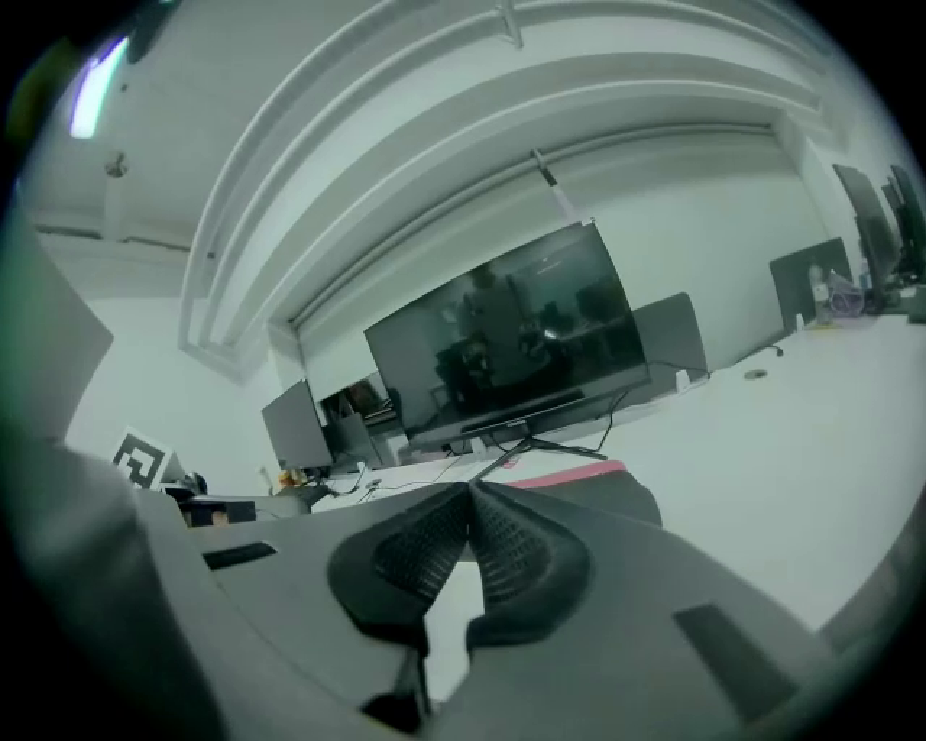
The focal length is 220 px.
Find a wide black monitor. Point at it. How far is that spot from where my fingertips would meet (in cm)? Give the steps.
Where the fingertips would meet: pixel (452, 477), depth ~ 10.7 cm
Wide black monitor: pixel (531, 333), depth ~ 45.5 cm
Ahead = object depth - fingertip depth = 45.5 - 10.7 = 34.8 cm
Right of the fingertips ~ 14.6 cm
Down from the fingertips ~ -13.8 cm
Distance = sqrt(ahead**2 + right**2 + down**2) = sqrt(34.8**2 + 14.6**2 + (-13.8)**2) = 40.2 cm
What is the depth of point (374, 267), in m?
1.098
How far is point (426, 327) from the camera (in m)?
0.529
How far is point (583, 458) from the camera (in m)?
0.421
